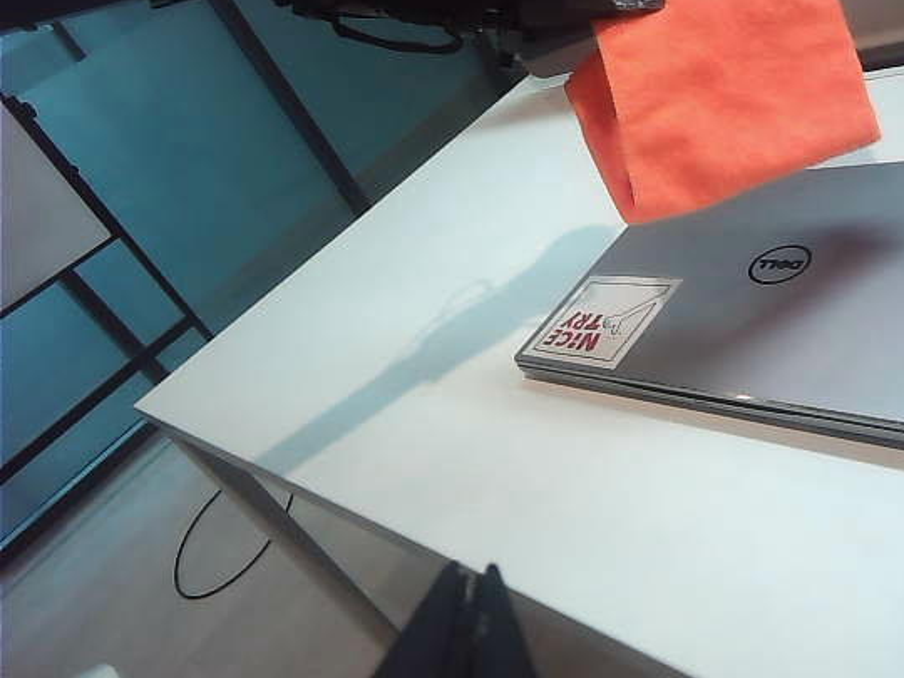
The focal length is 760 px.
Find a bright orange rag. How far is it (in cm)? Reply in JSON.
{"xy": [712, 94], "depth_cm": 41.6}
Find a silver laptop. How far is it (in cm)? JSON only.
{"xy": [883, 302], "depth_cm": 42.0}
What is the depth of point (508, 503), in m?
0.463
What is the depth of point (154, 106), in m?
2.855
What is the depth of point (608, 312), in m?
0.541
